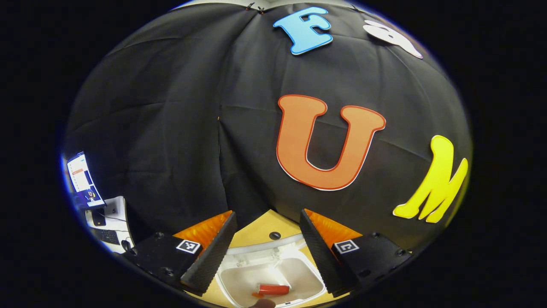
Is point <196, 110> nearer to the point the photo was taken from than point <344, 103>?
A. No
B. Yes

A

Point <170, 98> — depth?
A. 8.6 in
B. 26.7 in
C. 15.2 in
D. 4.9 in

C

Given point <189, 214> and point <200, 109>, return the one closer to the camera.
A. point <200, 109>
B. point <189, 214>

A

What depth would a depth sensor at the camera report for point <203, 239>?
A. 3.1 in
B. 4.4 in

A

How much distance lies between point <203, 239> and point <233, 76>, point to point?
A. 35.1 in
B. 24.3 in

B

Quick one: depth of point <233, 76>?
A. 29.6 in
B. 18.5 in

B

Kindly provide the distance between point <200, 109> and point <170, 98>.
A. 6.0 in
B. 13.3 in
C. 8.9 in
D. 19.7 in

A

